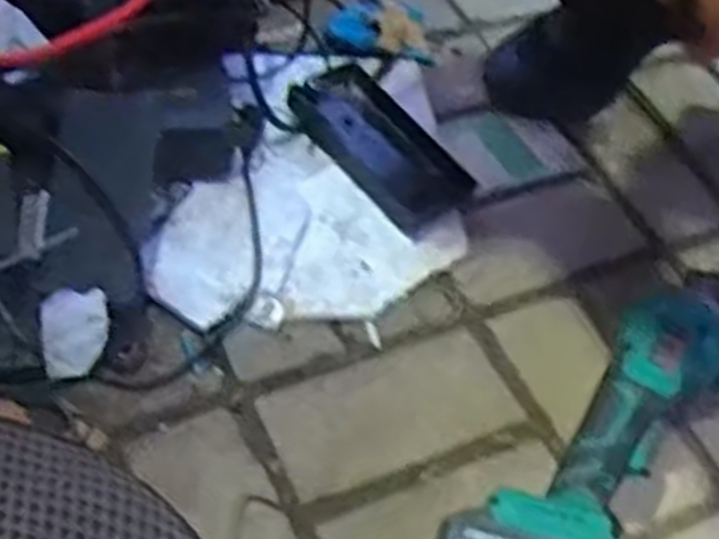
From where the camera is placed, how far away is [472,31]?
1082 mm

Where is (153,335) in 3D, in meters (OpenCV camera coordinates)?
(-0.151, 0.049, 0.783)

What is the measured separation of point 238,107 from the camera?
89.2cm

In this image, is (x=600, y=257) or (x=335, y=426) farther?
(x=600, y=257)

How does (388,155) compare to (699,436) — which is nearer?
(699,436)

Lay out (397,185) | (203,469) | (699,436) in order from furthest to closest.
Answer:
1. (397,185)
2. (699,436)
3. (203,469)

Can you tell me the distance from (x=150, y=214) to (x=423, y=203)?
0.23 m

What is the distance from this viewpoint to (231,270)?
830 millimetres

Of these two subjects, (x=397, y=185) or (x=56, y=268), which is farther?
(x=397, y=185)

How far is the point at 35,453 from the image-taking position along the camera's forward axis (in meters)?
0.48

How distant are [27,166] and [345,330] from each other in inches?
10.63

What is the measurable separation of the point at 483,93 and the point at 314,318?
1.065 ft

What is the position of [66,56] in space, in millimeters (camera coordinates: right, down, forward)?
(-214, -155, 759)

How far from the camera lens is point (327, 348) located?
0.82 m

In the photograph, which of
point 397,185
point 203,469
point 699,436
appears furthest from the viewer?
point 397,185

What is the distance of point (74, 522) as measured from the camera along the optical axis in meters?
0.46

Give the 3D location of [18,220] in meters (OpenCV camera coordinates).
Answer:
(-0.248, -0.035, 0.760)

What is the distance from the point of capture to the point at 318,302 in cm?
83.6

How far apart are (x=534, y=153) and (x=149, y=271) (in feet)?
1.25

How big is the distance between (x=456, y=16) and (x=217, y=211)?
0.38 meters

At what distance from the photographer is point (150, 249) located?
811 mm

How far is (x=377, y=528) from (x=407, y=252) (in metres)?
0.23

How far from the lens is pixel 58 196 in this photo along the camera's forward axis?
30.26 inches
